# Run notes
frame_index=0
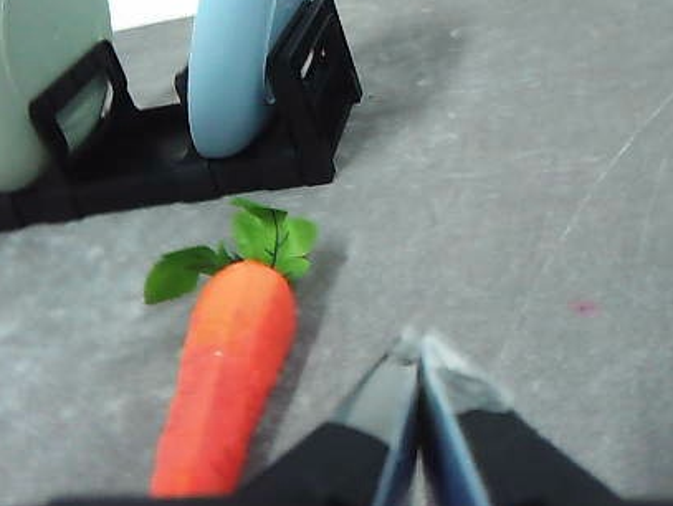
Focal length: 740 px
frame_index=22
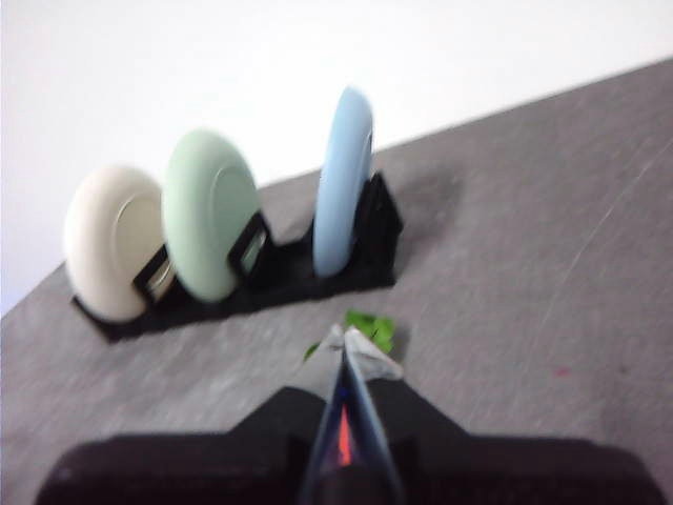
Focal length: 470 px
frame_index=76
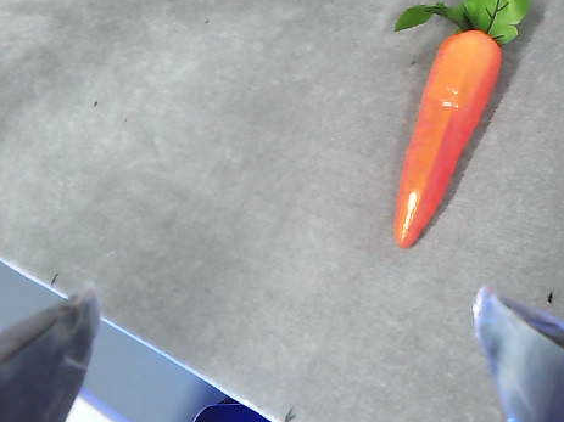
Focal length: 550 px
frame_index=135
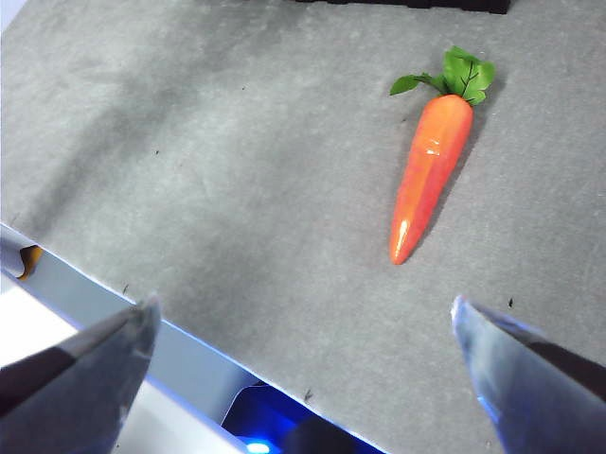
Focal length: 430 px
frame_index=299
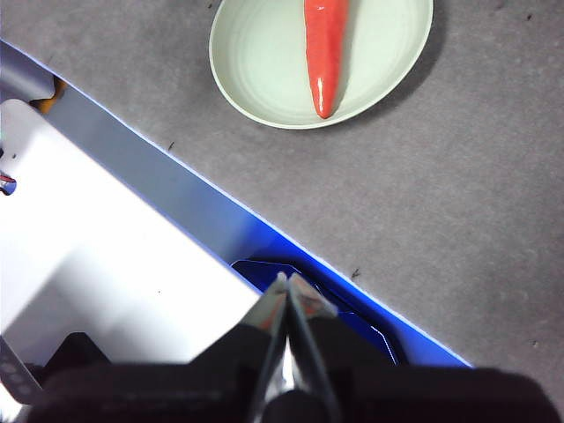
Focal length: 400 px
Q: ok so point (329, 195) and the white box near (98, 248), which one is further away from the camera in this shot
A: The white box near (98, 248)
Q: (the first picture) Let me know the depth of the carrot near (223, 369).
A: 29 cm
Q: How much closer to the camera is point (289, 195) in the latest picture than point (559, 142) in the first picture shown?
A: 5 cm
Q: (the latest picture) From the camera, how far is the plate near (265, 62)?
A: 38 cm
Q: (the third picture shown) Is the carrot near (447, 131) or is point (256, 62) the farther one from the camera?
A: Point (256, 62)
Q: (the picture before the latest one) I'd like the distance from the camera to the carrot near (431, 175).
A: 33 cm
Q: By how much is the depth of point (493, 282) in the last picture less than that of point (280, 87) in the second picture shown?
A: 50 cm
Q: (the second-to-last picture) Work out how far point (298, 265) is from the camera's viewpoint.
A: 37 cm
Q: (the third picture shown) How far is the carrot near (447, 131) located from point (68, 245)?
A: 30 cm
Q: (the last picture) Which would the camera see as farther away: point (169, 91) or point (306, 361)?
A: Point (169, 91)
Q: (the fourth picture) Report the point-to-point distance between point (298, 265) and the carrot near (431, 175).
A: 13 cm
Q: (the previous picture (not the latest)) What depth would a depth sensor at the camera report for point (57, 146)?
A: 56 cm
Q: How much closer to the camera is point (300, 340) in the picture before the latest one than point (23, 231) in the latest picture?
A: 8 cm
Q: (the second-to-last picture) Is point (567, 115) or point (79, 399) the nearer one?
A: Point (79, 399)
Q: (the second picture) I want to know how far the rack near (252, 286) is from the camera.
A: 55 cm
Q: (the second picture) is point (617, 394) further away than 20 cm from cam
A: Yes
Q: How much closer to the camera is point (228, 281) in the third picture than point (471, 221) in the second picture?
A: 14 cm
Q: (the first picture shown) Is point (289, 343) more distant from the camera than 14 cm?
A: Yes
